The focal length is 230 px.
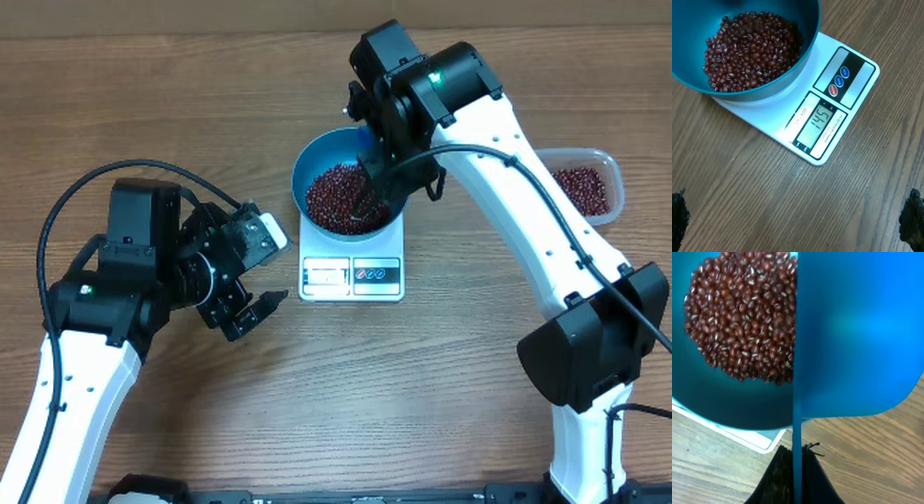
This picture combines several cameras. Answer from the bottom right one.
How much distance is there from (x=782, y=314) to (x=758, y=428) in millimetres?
95

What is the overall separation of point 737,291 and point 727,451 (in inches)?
7.78

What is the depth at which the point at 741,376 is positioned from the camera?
21.0 cm

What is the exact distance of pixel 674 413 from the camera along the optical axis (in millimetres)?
274

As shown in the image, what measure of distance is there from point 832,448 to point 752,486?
118 mm

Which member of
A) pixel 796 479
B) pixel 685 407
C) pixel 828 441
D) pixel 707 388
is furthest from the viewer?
pixel 828 441

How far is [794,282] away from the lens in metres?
0.19

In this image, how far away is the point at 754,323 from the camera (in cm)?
19.0

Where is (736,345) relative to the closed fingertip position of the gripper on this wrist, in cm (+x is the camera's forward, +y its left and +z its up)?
(9.9, 5.4, 6.2)

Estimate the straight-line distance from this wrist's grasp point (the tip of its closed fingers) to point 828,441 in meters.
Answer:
0.20

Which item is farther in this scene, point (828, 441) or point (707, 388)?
point (828, 441)

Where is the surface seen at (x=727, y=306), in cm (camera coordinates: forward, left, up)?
(18.6, 5.8, 5.9)

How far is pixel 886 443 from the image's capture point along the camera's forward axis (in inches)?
11.36

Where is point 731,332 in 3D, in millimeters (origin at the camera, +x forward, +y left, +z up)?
(191, 56, 39)

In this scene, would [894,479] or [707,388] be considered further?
[894,479]

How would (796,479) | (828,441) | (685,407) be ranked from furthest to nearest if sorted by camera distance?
(828,441) → (685,407) → (796,479)

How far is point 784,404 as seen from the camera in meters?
0.19

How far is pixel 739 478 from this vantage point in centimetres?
29.8

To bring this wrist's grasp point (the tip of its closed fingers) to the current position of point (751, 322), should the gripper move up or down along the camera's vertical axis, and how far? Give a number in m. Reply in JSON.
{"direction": "up", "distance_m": 0.081}

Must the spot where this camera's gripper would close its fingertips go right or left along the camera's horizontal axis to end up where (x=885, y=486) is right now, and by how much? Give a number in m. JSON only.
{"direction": "right", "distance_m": 0.117}

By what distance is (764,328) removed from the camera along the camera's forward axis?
0.632 ft

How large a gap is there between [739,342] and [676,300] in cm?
5.9

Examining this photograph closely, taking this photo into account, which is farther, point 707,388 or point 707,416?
point 707,388

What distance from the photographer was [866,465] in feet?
0.97

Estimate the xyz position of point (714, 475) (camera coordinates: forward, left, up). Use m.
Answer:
(0.296, 0.109, -0.126)

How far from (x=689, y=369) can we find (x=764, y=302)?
0.272 ft

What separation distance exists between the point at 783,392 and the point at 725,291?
9.8cm
